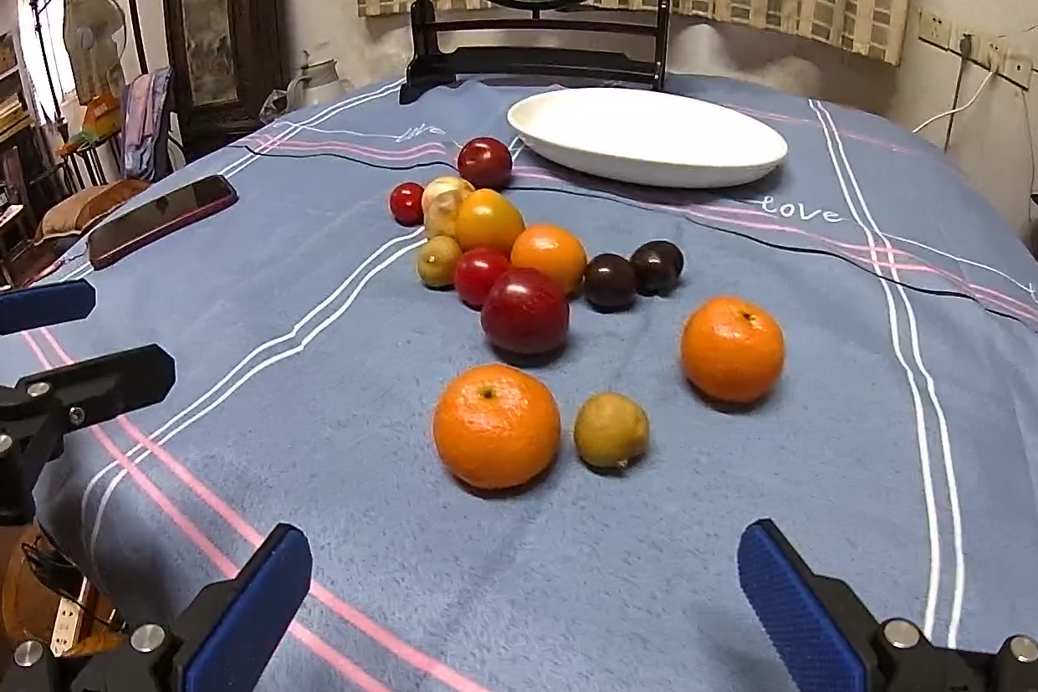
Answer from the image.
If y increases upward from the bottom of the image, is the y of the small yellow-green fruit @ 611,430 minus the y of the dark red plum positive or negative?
Negative

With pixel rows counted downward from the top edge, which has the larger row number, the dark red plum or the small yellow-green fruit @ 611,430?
The small yellow-green fruit

